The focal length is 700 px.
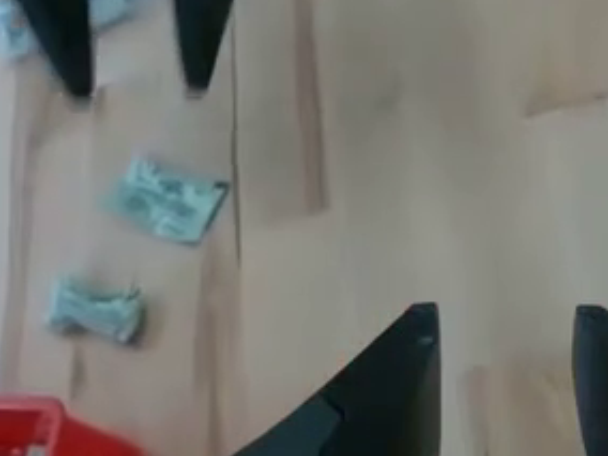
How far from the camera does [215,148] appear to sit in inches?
13.30

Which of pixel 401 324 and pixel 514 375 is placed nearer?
pixel 401 324

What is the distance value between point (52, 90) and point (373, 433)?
38.5 centimetres

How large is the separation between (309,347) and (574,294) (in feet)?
0.342

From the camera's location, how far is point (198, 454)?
0.283 metres

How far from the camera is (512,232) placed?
249 millimetres

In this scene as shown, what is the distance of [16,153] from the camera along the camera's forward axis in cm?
40.6

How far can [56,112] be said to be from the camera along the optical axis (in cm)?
40.4

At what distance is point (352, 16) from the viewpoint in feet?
1.070

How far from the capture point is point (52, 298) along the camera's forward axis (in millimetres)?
343

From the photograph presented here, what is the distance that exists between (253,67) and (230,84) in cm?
1.4

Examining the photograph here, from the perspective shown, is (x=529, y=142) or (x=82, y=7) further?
(x=82, y=7)

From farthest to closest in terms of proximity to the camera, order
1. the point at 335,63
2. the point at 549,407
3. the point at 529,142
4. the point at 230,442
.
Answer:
the point at 335,63, the point at 230,442, the point at 529,142, the point at 549,407

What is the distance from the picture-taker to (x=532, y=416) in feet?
0.733

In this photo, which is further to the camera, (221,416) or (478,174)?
(221,416)

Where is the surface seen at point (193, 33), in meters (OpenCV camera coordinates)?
(-0.038, -0.071, 0.262)

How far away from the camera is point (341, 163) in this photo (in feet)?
0.981

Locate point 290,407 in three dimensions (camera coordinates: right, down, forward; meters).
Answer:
(-0.004, 0.068, 0.270)

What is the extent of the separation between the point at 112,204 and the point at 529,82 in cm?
20.6

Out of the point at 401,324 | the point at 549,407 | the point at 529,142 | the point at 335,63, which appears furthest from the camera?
the point at 335,63

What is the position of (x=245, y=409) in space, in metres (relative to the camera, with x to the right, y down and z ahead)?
(-0.021, 0.070, 0.280)

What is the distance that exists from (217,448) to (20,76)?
261 millimetres

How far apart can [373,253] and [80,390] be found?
14.4 cm
